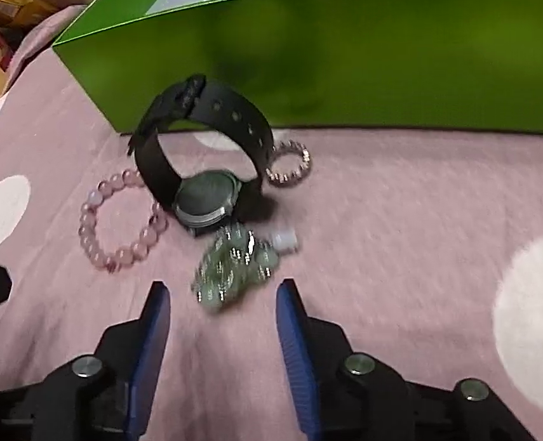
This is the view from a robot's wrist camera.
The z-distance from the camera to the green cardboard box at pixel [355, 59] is 14.2 cm.
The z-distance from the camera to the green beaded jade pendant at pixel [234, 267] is 14.3 cm.
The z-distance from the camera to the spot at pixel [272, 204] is 16.8 cm.
